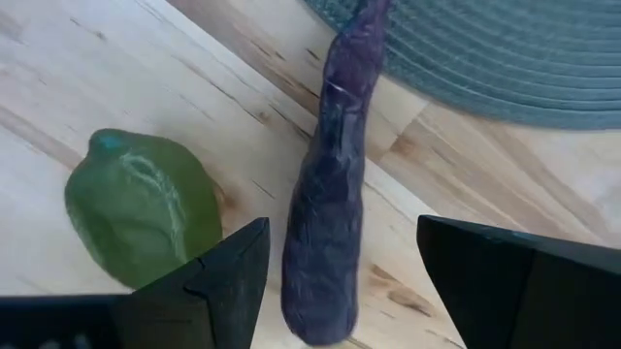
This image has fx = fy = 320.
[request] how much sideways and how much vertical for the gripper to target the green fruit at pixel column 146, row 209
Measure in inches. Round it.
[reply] left 3, up 0
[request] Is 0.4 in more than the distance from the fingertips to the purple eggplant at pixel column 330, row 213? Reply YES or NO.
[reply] NO
